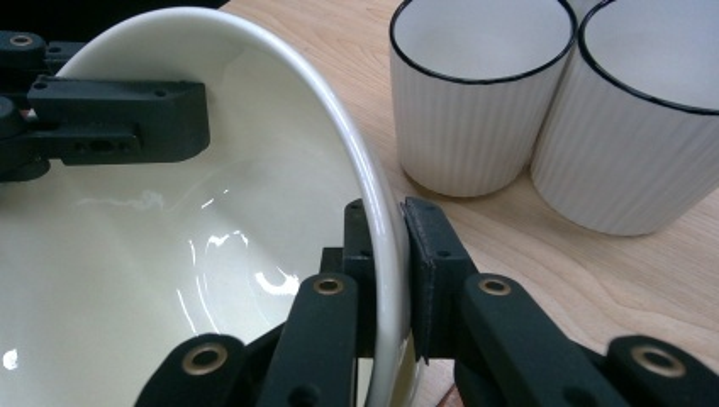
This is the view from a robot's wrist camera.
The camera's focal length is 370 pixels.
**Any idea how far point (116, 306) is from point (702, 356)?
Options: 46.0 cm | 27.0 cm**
27.0 cm

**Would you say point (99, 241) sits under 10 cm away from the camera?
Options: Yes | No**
No

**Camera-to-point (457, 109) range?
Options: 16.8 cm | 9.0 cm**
16.8 cm

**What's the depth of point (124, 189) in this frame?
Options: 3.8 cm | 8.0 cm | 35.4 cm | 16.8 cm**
16.8 cm

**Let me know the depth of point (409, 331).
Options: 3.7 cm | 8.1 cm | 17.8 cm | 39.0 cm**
8.1 cm

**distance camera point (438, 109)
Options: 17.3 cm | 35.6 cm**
17.3 cm

